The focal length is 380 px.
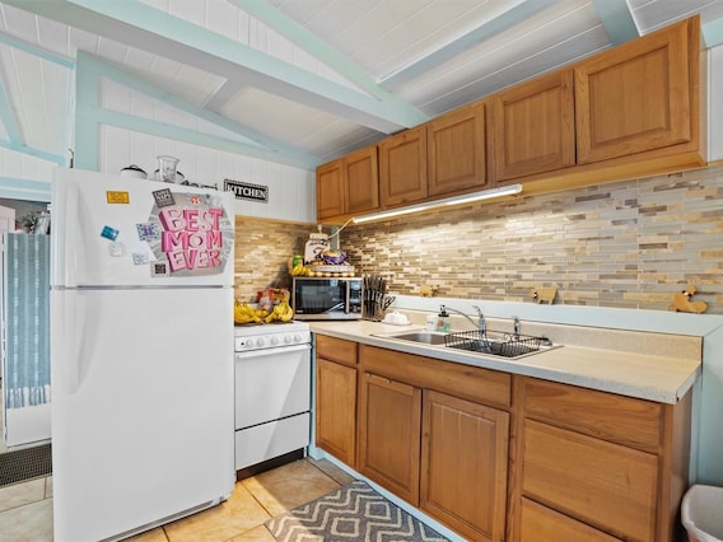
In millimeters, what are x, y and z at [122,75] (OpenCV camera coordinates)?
(-1453, -1188, 2301)

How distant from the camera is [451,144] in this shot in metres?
2.13

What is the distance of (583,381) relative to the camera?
1.33m

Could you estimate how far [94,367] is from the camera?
1676 mm

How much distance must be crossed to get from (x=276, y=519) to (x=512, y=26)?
8.53ft

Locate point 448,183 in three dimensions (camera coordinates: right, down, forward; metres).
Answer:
(0.48, -0.48, 2.14)

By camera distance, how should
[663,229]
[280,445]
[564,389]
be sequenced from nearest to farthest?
[564,389] → [663,229] → [280,445]

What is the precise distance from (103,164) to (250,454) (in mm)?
1950

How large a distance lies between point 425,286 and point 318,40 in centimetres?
163

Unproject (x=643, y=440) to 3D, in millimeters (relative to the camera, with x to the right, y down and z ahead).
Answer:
(869, 525, 1213)

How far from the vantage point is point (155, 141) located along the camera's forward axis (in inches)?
97.5

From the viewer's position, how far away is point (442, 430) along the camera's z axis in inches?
70.3

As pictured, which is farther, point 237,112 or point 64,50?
point 237,112

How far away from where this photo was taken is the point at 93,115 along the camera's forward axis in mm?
2227

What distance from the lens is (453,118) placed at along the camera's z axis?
6.92 feet

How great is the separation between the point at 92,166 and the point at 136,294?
1001 millimetres

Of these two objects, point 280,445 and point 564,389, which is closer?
point 564,389

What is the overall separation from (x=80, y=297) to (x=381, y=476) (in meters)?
1.71

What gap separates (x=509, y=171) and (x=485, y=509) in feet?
4.96

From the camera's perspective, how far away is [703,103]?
1543 millimetres

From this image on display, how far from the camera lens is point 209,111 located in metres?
2.68

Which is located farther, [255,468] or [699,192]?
[255,468]

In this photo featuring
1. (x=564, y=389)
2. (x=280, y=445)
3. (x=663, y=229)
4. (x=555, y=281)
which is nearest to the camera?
(x=564, y=389)
